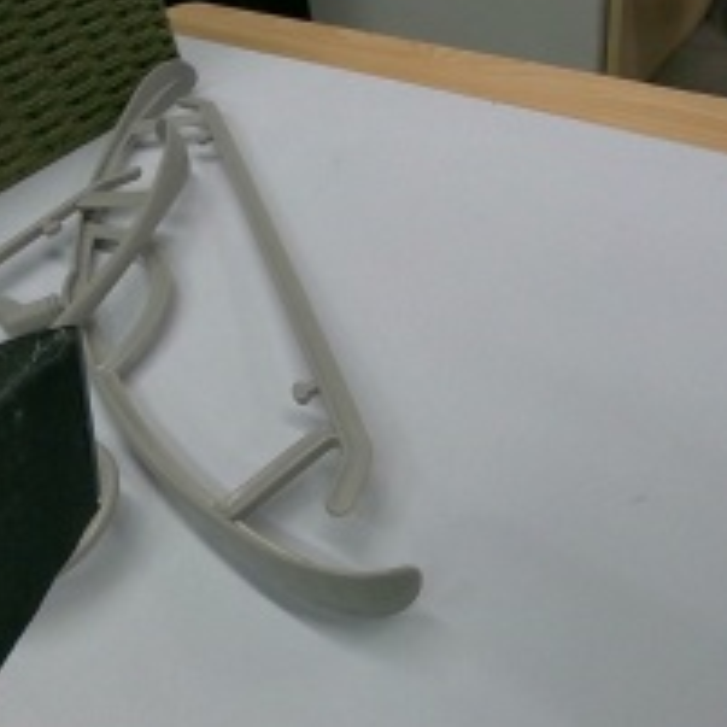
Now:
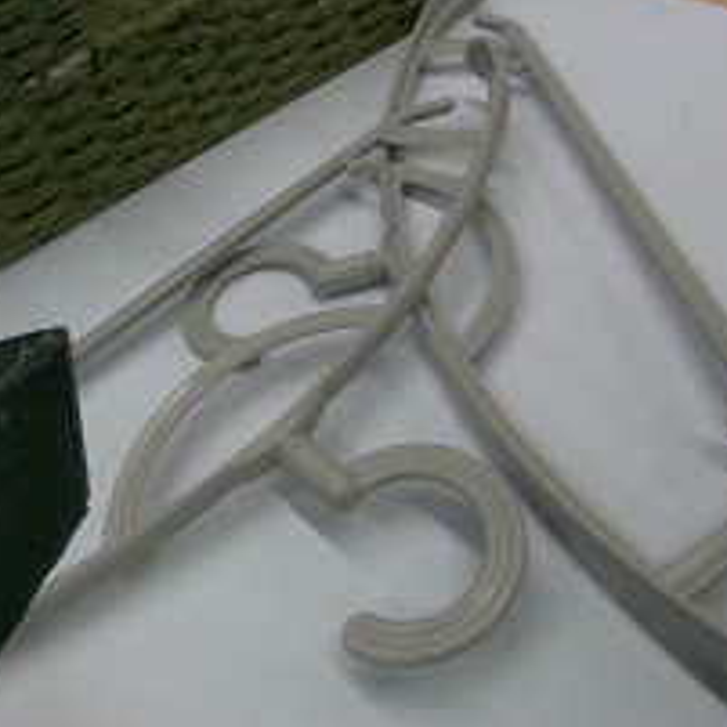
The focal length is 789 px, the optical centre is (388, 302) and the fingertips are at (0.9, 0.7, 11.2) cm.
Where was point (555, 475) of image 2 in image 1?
[160, 447]
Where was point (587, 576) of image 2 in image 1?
[181, 520]
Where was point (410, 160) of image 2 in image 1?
[107, 221]
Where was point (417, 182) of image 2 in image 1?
[106, 237]
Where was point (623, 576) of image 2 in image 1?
[196, 512]
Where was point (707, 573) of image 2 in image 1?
[248, 497]
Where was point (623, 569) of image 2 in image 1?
[193, 507]
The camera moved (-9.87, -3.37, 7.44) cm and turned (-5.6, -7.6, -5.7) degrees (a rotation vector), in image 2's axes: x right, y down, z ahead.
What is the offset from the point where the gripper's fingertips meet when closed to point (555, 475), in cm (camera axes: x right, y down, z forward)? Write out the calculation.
Same point in image 1: (160, 447)
Lens distortion: small
Without the rotation = (160, 447) rotated by (5.6, 7.6, 5.7) degrees = (263, 348)
Shift in x = 263 − 555 = -292 px
Pixels from centre = 263 − 388 = -125 px
Depth = (focal length × move right − pixels from centre × move ahead) ÷ shift = (789 × (-9.87) − (-125) × 7.44) ÷ (-292) = (-7787.43 − (-930)) ÷ (-292) = -6857.43 ÷ (-292) = 23.5 cm
Right of the camera = (x − centre x) × depth ÷ focal length = (555 − 388) × 23.5 ÷ 789 = 5.0 cm
Down from the camera = (y − centre y) × depth ÷ focal length = (475 − 302) × 23.5 ÷ 789 = 5.2 cm
Offset = (right, down, depth) − fingertips = (5.0, 5.2, 23.5) − (0.9, 0.7, 11.2) = (4.1, 4.5, 12.3) cm
Is that point where the fingertips would close? no
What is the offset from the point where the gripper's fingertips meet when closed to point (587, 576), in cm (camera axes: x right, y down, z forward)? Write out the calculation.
Same point in image 1: (181, 520)
Lens distortion: small
Without the rotation = (181, 520) rotated by (5.6, 7.6, 5.7) degrees = (277, 419)
Shift in x = 277 − 587 = -310 px
Pixels from centre = 277 − 388 = -111 px
Depth = (focal length × move right − pixels from centre × move ahead) ÷ shift = (789 × (-9.87) − (-111) × 7.44) ÷ (-310) = (-7787.43 − (-825.84)) ÷ (-310) = -6961.59 ÷ (-310) = 22.5 cm
Right of the camera = (x − centre x) × depth ÷ focal length = (587 − 388) × 22.5 ÷ 789 = 5.7 cm
Down from the camera = (y − centre y) × depth ÷ focal length = (576 − 302) × 22.5 ÷ 789 = 7.8 cm
Offset = (right, down, depth) − fingertips = (5.7, 7.8, 22.5) − (0.9, 0.7, 11.2) = (4.8, 7.1, 11.3) cm
Is that point where the fingertips would close? no
